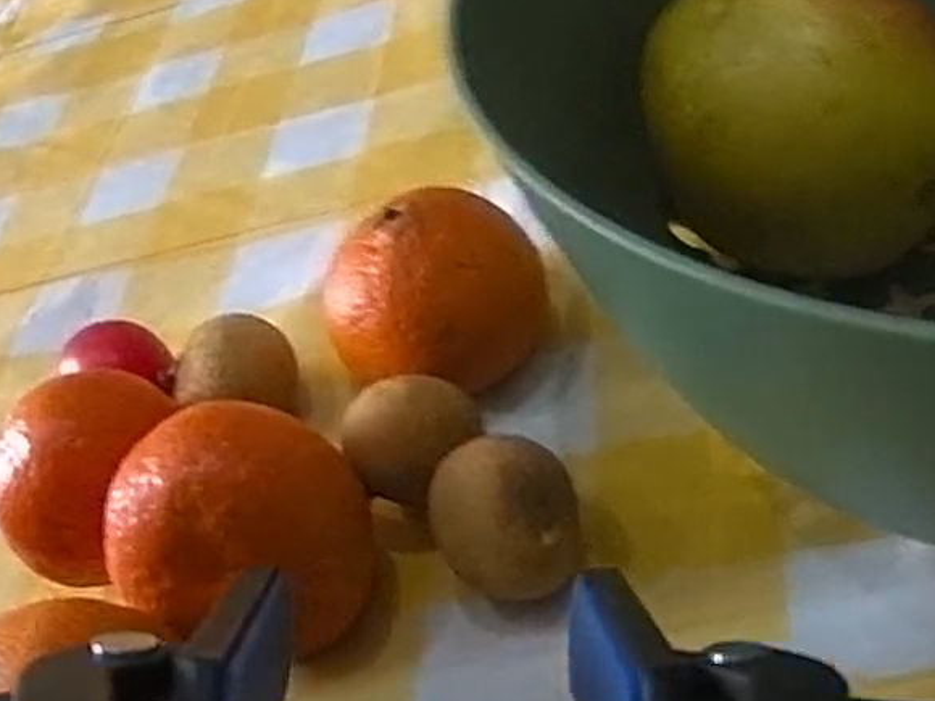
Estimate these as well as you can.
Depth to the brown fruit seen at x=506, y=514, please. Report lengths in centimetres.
It's roughly 19.2 cm from the lens.
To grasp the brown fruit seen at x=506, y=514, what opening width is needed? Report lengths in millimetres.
The brown fruit seen at x=506, y=514: about 25 mm.
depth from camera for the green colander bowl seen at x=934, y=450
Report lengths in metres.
Close to 0.130 m.
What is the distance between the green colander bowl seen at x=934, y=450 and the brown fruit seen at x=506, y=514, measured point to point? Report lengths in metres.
I get 0.078 m.
